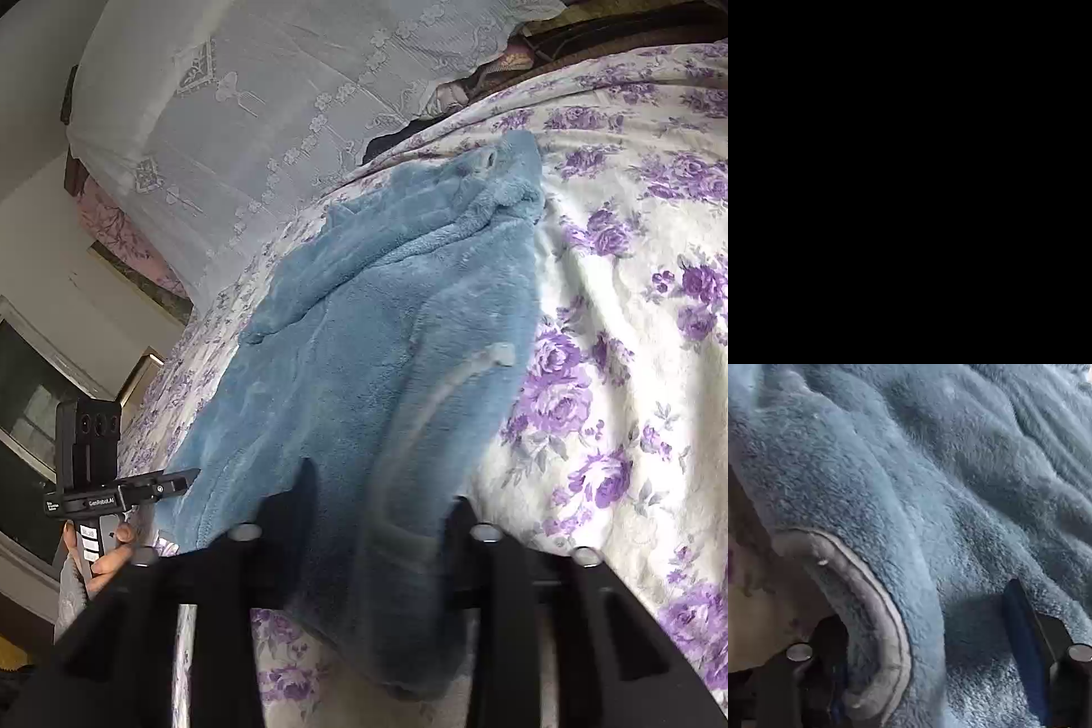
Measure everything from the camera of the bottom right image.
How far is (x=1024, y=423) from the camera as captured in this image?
0.18 m

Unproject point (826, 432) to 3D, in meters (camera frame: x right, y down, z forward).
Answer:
(-0.027, -0.036, 0.102)

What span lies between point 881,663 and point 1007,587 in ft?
0.18

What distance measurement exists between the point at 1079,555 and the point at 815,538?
106 mm

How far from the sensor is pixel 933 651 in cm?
9.2

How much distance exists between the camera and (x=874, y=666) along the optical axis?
0.08 m

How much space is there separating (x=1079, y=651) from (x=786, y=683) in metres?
0.07

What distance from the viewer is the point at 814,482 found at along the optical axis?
93 mm

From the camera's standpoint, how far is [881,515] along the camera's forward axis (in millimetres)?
95

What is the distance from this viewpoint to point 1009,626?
10.7cm

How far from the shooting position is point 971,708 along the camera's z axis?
0.10 m

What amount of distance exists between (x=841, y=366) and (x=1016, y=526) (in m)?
0.11

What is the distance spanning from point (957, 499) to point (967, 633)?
53 mm

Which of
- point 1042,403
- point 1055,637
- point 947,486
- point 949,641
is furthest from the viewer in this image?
point 1042,403

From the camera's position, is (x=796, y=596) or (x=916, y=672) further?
(x=796, y=596)

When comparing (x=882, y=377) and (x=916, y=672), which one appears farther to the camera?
(x=882, y=377)

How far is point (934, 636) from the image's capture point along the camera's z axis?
94mm

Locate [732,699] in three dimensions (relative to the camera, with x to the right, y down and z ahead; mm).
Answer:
(-45, 39, 70)

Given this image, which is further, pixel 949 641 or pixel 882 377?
pixel 882 377

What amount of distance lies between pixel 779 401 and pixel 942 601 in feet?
0.30

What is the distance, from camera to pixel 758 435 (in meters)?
0.10

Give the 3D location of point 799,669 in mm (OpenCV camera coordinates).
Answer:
(-27, 30, 74)

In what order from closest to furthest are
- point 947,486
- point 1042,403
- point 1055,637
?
1. point 1055,637
2. point 947,486
3. point 1042,403
